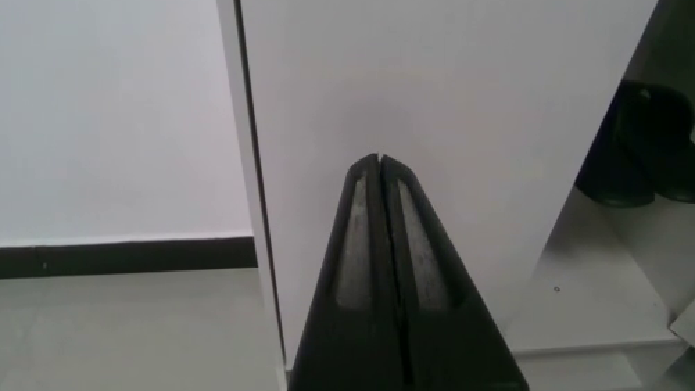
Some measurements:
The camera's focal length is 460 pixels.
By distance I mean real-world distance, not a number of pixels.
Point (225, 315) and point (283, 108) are 511 mm apart.
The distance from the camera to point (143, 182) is 630 mm.
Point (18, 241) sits 682 mm from the camera.
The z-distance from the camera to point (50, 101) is 537 mm.
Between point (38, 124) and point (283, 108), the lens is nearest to point (283, 108).
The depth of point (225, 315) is 688 mm.
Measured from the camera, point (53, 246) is 688 mm away.
